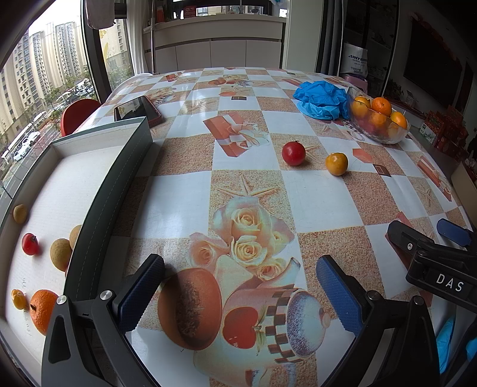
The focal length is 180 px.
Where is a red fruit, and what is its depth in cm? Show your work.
Pixel: (294, 152)
Edge pixels: (281, 154), (306, 152)
Size in the image = √((306 - 281)² + (154 - 152)²) = 25 px
Physical size ≈ 2.3 cm
Distance from the camera = focal length × physical size / size in the image = 180 × 2.3 / 25 = 16.6 cm
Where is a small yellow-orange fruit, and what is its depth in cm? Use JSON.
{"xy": [336, 164], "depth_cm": 15.2}
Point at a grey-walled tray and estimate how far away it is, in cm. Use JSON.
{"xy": [98, 208], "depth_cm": 10.4}
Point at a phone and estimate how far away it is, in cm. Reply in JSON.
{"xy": [137, 109], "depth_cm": 25.4}
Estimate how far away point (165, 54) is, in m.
1.039
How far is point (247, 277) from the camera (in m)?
0.108
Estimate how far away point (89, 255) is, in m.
0.090
